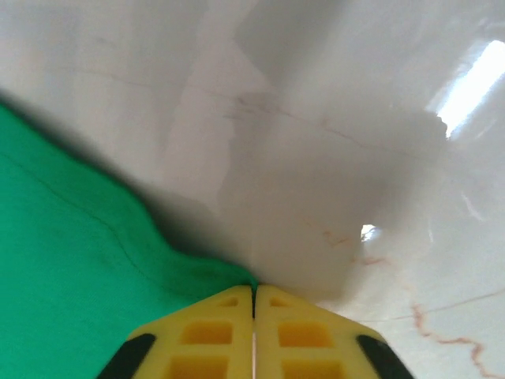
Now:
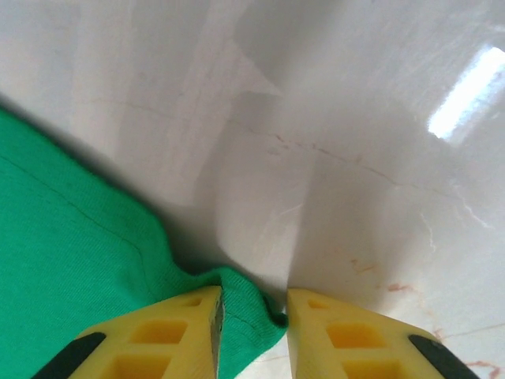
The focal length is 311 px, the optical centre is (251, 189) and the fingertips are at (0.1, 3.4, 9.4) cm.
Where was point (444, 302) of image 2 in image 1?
[421, 274]
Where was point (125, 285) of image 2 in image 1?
[101, 266]
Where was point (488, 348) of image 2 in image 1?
[470, 323]
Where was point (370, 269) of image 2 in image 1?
[344, 241]
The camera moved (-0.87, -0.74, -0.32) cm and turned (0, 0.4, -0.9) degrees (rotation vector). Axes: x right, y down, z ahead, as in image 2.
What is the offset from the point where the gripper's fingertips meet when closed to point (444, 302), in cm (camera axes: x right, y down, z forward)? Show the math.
Match in image 1: (421, 274)
Lens distortion: small
Corrected for the turn = (421, 274) rotated by (0, -0.4, 0.9) degrees = (417, 276)
Shift in x = 417 - 444 = -27 px
Pixels from centre = 417 - 251 = 166 px
Depth = (focal length * move right - pixels from centre * move ahead) / shift = (311 * (-0.87) - 166 * (-0.32)) / (-27) = (-270.57 - (-53.12)) / (-27) = -217.45 / (-27) = 8.1 cm
Right of the camera = (x - centre x) * depth / focal length = (444 - 251) * 8.1 / 311 = 5.0 cm
Down from the camera = (y - centre y) * depth / focal length = (302 - 189) * 8.1 / 311 = 2.9 cm
Offset = (right, down, depth) - fingertips = (5.0, 2.9, 8.1) - (0.1, 3.4, 9.4) = (4.9, -0.5, -1.3) cm
Between the fingers? maybe
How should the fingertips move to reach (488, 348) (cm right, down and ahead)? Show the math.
Match in image 1: (470, 323)
Lens distortion: small
Corrected for the turn = (470, 323) rotated by (0, -0.4, 0.9) degrees = (465, 326)
Shift in x = 465 - 488 = -23 px
Pixels from centre = 465 - 251 = 214 px
Depth = (focal length * move right - pixels from centre * move ahead) / shift = (311 * (-0.87) - 214 * (-0.32)) / (-23) = (-270.57 - (-68.48)) / (-23) = -202.09 / (-23) = 8.8 cm
Right of the camera = (x - centre x) * depth / focal length = (488 - 251) * 8.8 / 311 = 6.7 cm
Down from the camera = (y - centre y) * depth / focal length = (348 - 189) * 8.8 / 311 = 4.5 cm
Offset = (right, down, depth) - fingertips = (6.7, 4.5, 8.8) - (0.1, 3.4, 9.4) = (6.6, 1.1, -0.6) cm
Between the fingers? no
